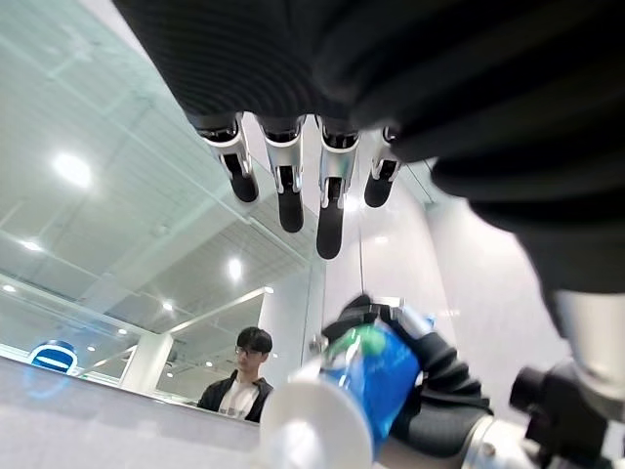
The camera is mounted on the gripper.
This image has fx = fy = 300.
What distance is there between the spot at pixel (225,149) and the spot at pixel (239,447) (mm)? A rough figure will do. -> ~477mm
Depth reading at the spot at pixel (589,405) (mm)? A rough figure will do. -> 135mm from the camera.
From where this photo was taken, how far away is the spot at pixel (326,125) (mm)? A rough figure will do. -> Roughly 90mm.
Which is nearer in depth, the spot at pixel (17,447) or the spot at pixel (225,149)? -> The nearer one is the spot at pixel (225,149).
